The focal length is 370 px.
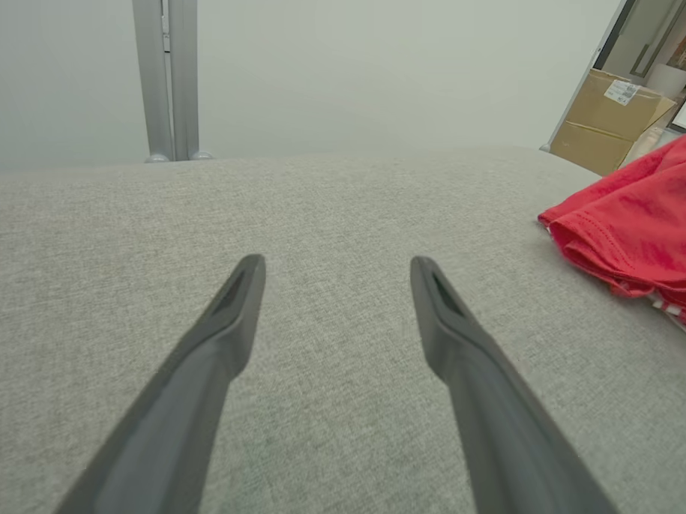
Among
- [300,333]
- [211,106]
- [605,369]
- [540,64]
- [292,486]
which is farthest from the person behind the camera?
[540,64]

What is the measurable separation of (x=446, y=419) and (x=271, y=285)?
0.103m

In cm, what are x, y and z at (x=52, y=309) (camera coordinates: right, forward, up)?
(-12.8, 15.1, -2.3)

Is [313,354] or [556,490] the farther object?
[313,354]

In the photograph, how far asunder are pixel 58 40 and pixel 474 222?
52.1cm

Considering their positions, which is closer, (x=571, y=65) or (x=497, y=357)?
(x=497, y=357)

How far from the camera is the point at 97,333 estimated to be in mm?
148

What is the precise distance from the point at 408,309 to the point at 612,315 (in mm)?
143

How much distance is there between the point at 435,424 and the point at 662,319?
204mm

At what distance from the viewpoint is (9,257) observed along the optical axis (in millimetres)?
169

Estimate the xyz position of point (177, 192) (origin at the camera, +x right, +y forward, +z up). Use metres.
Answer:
(-0.117, 0.251, 0.045)

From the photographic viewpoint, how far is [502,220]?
30.9 cm

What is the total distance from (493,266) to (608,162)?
1.195m

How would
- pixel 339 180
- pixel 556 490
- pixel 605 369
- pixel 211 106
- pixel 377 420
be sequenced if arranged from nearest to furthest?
pixel 556 490, pixel 377 420, pixel 605 369, pixel 339 180, pixel 211 106

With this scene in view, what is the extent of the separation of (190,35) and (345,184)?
0.364 metres

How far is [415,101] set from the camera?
0.741 metres

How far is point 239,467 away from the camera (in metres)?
0.122

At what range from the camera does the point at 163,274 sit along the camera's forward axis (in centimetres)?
18.1

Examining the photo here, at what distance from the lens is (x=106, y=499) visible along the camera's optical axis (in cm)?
5.0

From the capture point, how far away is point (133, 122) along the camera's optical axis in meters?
0.506

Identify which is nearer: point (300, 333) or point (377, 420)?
point (377, 420)

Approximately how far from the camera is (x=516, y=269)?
0.826 feet

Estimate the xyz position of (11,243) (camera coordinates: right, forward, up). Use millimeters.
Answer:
(-173, 177, 7)
